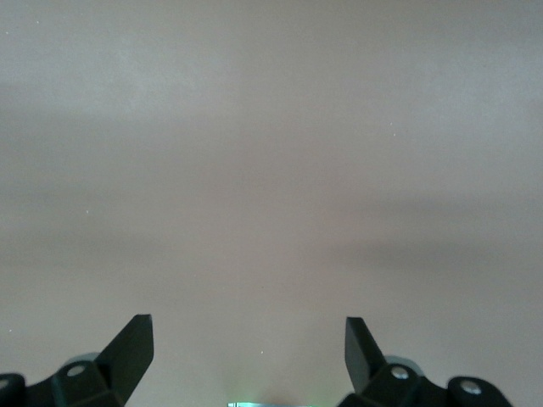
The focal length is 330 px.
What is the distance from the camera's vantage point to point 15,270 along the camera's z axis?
0.63 metres

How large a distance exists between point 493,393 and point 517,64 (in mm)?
591

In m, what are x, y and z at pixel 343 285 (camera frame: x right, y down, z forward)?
(0.129, 0.150, 0.609)

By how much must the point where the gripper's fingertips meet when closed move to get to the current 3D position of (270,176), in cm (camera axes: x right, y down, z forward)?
(0.5, -10.8, 40.2)

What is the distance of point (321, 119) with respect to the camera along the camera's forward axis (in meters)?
0.54

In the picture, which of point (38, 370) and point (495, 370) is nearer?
point (495, 370)

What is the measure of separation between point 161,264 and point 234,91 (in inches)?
13.40

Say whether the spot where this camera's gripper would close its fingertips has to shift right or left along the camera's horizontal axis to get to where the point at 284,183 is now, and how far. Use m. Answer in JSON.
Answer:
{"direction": "right", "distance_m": 0.030}

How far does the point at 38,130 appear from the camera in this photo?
562 millimetres

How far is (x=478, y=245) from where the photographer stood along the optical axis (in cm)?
58.1

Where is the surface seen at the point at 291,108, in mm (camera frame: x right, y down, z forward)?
(29, -157, 538)

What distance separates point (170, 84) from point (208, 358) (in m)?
0.52

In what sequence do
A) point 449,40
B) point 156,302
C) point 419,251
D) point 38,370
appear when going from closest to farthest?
point 449,40
point 419,251
point 156,302
point 38,370

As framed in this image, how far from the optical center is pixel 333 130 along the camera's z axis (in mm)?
544

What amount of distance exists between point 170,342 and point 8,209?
39.0cm

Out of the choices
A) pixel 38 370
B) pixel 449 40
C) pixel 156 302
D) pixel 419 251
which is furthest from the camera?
pixel 38 370

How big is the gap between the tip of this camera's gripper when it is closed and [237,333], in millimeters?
520

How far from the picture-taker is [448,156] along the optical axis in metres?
0.55

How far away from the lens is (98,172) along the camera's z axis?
22.69 inches

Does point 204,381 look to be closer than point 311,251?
No

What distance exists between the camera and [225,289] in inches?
24.44

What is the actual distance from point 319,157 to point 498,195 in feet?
1.03

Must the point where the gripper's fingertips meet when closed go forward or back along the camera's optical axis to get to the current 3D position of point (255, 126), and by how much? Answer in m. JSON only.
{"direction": "forward", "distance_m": 0.383}

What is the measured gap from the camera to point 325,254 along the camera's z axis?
1.955 feet

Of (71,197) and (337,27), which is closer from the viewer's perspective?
(337,27)

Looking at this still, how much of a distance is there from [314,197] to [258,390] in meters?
0.42

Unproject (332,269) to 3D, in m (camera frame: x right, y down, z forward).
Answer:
(0.107, 0.118, 0.602)
